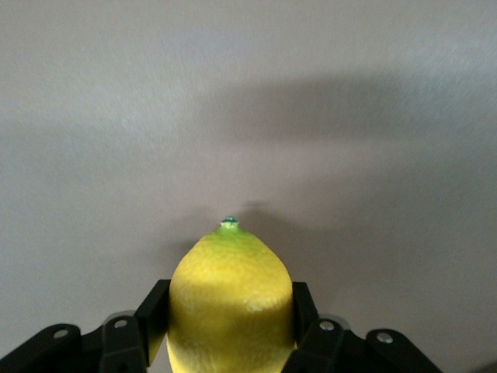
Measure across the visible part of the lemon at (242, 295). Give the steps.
Real span ≈ 5.5 cm
Edges: (169, 295), (293, 295)
Span in the image = 293 − 169 = 124 px
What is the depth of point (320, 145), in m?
0.161
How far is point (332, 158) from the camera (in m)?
0.163
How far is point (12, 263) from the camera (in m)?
0.187
